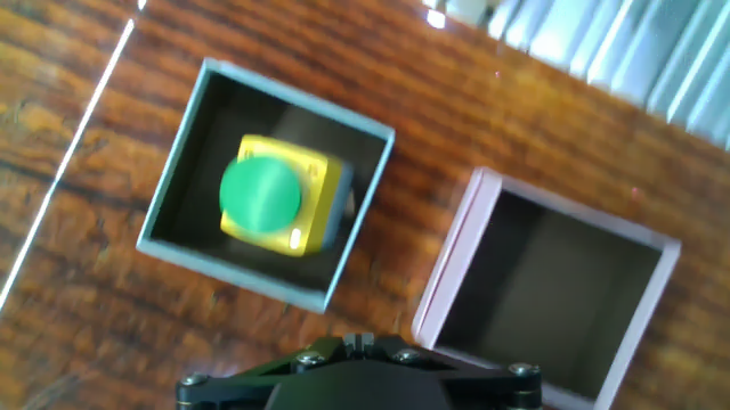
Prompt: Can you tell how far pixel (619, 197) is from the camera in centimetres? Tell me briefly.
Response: The camera sees pixel (619, 197) at a depth of 44.6 cm.

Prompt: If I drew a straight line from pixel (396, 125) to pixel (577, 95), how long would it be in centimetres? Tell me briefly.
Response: The distance from pixel (396, 125) to pixel (577, 95) is 15.6 cm.

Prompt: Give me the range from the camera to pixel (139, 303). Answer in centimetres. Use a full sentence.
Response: From where the picture was taken, pixel (139, 303) is about 45.0 cm away.

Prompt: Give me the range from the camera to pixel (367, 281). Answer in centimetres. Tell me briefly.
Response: The picture puts pixel (367, 281) at a depth of 45.1 cm.

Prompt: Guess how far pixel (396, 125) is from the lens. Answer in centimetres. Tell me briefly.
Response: In camera coordinates, pixel (396, 125) has a depth of 44.0 cm.

